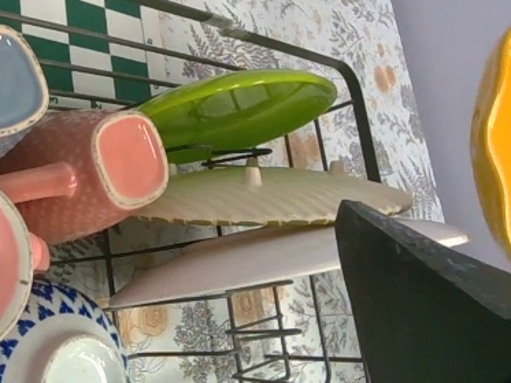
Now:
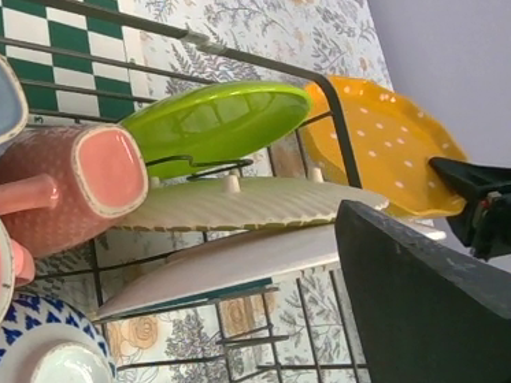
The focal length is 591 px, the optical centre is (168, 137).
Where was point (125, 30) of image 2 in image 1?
[143, 9]
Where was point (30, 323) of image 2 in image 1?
[43, 313]
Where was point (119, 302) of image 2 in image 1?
[132, 294]
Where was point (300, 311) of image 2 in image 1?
[309, 300]
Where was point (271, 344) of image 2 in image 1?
[280, 337]
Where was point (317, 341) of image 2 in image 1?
[324, 330]
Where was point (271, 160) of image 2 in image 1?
[288, 147]
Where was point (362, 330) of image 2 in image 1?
on the gripper
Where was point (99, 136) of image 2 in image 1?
[120, 123]
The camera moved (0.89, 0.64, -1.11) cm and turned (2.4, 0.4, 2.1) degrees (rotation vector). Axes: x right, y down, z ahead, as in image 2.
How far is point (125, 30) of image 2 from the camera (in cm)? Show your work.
Same point in image 1: (143, 9)
Lens distortion: small
With the camera's turn undone = (143, 9) rotated by (-2.4, -0.4, -2.1) degrees = (135, 36)
Shift in x = 135 - 125 = 10 px
Pixels from centre = 135 - 168 = -33 px
Depth = (focal length * move right - pixels from centre * move ahead) / shift = (591 * 0.89 - (-33) * (-1.11)) / 10 = (525.99 - 36.63) / 10 = 489.36 / 10 = 48.9 cm
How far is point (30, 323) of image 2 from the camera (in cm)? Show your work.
Same point in image 1: (43, 313)
Lens distortion: small
With the camera's turn undone = (43, 313) rotated by (-2.4, -0.4, -2.1) degrees = (44, 345)
Shift in y = 345 - 323 = 22 px
Pixels from centre = 345 - 137 = 208 px
Depth = (focal length * move down - pixels from centre * move ahead) / shift = (591 * 0.64 - 208 * (-1.11)) / 22 = (378.24 - (-230.88)) / 22 = 609.12 / 22 = 27.7 cm
